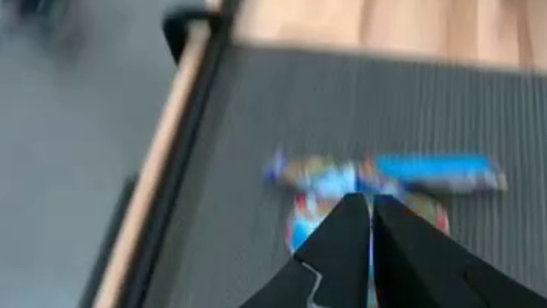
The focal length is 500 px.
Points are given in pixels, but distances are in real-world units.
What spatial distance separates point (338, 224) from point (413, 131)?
1.351ft

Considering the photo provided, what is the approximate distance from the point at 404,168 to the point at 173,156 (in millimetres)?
218

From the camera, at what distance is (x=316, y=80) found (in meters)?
0.519

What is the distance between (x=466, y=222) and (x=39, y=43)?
1660 mm

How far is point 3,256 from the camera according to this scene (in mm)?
1381

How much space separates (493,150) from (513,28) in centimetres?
15.8

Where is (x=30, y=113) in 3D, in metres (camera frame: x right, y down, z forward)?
(-0.738, -0.127, 1.594)

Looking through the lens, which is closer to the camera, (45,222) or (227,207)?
(227,207)

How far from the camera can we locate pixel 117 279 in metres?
0.440

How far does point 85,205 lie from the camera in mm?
1416

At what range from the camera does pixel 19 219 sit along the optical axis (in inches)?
56.14

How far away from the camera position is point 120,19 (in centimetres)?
173.1

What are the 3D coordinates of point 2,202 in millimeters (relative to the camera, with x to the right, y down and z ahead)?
(-744, 132, 1460)

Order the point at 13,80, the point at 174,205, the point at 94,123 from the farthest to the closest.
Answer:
the point at 13,80 > the point at 94,123 > the point at 174,205

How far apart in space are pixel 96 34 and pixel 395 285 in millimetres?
1790

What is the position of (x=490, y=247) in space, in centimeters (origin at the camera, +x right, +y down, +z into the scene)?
(18.9, 8.1, 42.1)

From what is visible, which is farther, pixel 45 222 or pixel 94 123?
pixel 94 123

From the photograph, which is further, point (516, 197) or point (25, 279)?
point (25, 279)

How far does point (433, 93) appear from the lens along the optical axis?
1.627ft

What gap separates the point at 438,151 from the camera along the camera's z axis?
18.36 inches

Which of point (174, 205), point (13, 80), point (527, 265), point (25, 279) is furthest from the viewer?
point (13, 80)

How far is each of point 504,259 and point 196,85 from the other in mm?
338

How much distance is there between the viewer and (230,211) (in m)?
0.466
